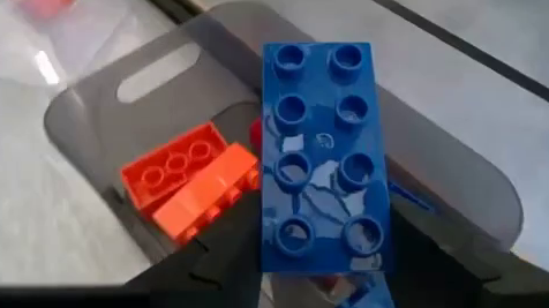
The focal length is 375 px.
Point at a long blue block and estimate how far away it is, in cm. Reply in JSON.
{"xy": [321, 154], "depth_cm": 9.5}
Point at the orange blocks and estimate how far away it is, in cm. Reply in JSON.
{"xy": [187, 175], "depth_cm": 21.8}
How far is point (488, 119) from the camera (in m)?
1.168
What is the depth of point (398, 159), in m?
0.217
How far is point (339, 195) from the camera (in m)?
0.091
